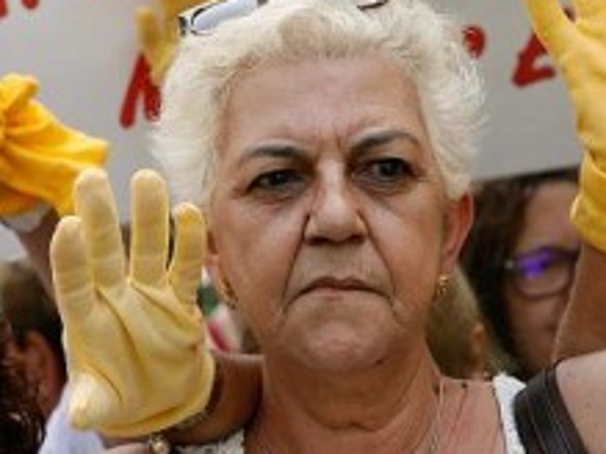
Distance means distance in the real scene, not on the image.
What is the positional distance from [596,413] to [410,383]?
234mm

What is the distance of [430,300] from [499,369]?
5.02 feet

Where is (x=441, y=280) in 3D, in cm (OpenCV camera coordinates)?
(16, 6, 331)

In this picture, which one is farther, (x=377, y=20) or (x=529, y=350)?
(x=529, y=350)

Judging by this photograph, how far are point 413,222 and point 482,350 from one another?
1487 mm

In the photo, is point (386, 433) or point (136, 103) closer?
point (386, 433)

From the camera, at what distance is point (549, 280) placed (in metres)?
5.04

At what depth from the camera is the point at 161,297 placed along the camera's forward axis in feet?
10.1

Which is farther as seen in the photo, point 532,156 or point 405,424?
point 532,156

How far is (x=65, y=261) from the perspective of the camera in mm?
3032

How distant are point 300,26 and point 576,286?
44 centimetres

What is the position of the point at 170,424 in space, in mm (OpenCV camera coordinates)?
(-149, 222, 3211)

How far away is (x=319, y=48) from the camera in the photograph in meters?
3.28

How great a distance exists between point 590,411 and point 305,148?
0.43m

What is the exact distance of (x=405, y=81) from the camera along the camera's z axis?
3299mm

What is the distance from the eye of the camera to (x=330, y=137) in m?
3.22

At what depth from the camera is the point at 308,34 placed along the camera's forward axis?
3.28 meters

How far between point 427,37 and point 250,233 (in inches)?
12.8

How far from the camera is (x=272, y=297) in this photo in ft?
10.5

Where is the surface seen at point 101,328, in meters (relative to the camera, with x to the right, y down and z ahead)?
(-0.22, 0.11, 3.06)

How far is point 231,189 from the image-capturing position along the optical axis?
10.7 ft
